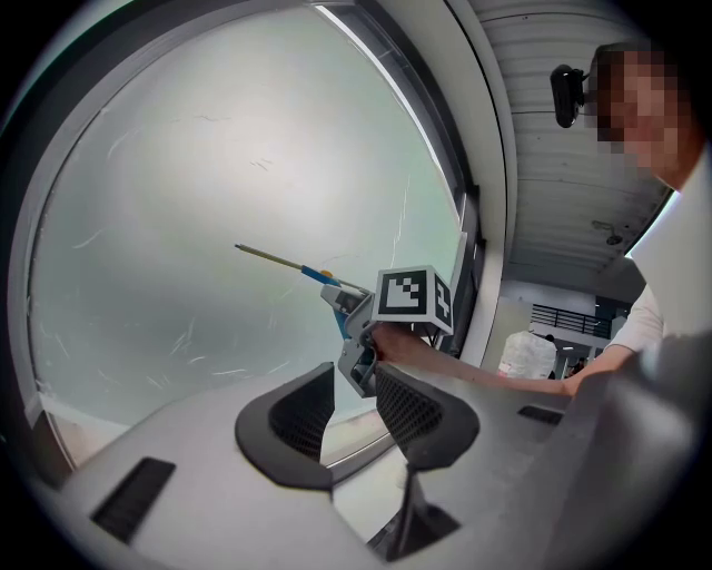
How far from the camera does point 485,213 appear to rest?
1478 millimetres

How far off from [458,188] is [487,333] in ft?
5.146

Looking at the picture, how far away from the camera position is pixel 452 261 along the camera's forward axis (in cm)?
110.0

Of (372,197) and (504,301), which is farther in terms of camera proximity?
(504,301)

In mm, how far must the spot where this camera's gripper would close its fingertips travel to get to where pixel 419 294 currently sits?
94

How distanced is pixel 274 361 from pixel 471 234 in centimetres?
151.2

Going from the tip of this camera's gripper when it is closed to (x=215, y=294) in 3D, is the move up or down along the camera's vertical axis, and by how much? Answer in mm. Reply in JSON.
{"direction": "up", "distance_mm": 33}

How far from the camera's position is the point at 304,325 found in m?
0.362

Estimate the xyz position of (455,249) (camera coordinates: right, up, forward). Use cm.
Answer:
(76.1, 24.1, 113.7)

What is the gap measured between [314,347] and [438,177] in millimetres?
1003

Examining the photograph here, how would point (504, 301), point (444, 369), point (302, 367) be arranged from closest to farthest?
point (444, 369)
point (302, 367)
point (504, 301)

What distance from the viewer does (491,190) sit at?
1200mm

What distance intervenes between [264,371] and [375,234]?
1.475 feet

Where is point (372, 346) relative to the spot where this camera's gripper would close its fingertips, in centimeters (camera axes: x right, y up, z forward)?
(1.4, -2.6, 8.8)

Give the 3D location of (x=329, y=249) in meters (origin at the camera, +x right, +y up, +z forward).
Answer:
(-0.055, 0.074, 0.379)

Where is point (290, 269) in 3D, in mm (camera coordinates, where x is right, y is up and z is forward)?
(-125, 24, 322)

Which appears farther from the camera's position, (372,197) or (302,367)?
(372,197)

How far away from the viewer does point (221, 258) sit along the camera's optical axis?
0.232m

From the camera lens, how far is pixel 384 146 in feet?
1.493

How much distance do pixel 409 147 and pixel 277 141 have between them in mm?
558

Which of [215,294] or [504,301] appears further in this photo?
[504,301]

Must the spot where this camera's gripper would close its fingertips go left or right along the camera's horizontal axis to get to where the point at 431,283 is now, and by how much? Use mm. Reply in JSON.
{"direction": "right", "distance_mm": 74}

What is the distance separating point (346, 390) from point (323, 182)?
609 mm

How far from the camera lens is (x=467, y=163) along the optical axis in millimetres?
1074

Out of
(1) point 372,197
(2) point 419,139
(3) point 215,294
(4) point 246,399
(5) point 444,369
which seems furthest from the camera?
(2) point 419,139

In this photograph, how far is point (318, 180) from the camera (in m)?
0.329

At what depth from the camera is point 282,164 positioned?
268mm
